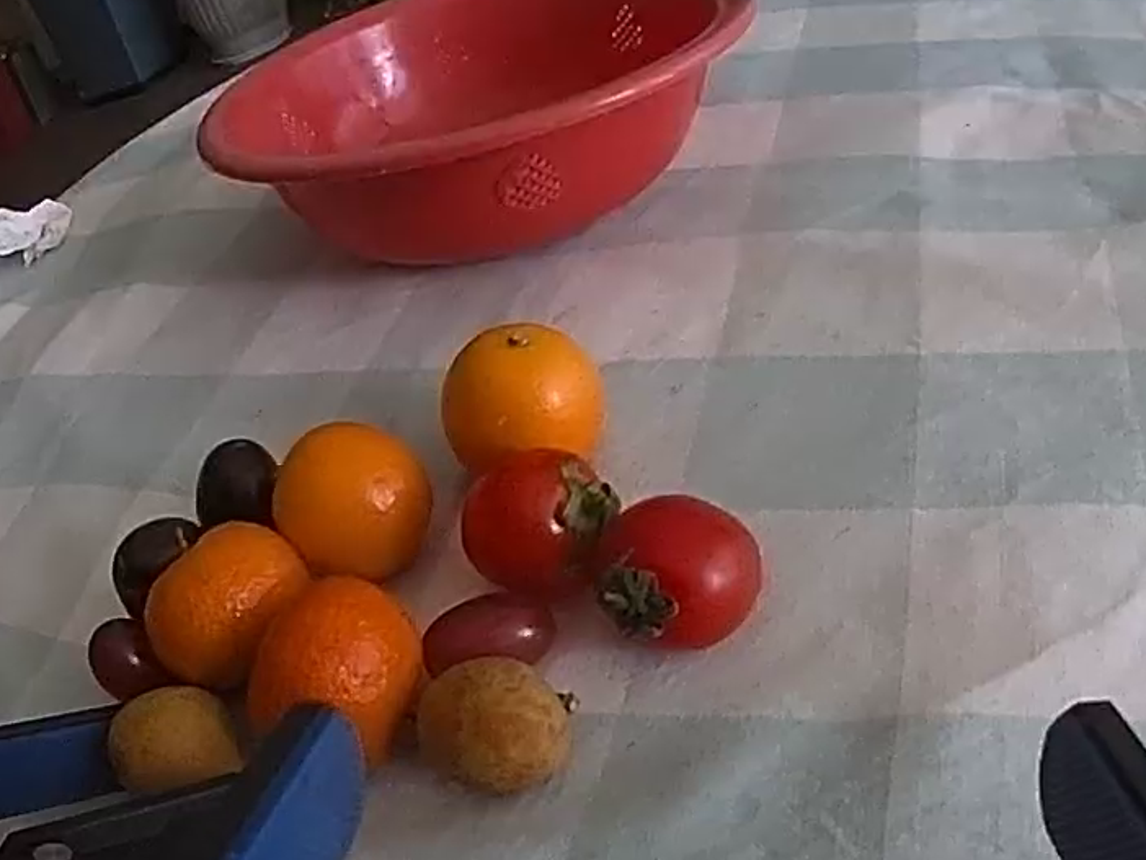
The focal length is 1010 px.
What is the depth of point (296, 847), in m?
0.09
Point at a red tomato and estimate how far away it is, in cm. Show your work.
Location: (678, 562)
Opposite edges: (601, 565), (762, 578)
Span in pixels = √((762 - 601)² + (578 - 565)²) = 162 px
True span ≈ 3.1 cm
Depth = focal length × true span / span in pixels = 1010 × 3.1 / 162 = 19.3 cm
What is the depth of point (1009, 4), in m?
0.42
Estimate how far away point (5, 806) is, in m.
0.16
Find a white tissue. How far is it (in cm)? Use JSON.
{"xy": [35, 229], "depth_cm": 40.1}
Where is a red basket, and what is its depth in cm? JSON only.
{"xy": [570, 126], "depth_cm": 25.4}
